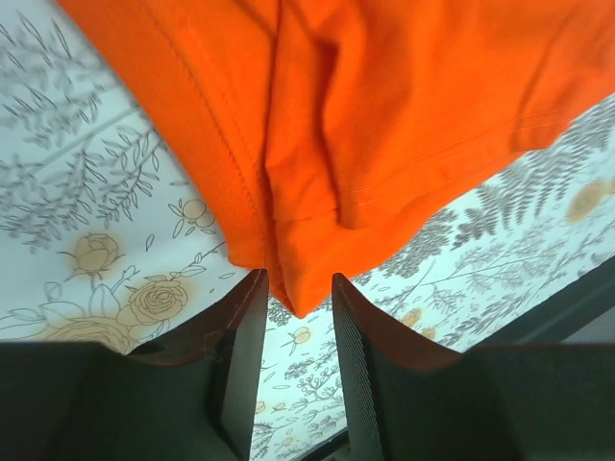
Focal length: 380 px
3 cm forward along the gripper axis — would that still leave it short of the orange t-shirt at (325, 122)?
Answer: Yep
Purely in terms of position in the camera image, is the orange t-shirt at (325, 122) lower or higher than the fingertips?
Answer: Higher
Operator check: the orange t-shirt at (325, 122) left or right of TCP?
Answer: Right
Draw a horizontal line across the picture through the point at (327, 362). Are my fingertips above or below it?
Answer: Above
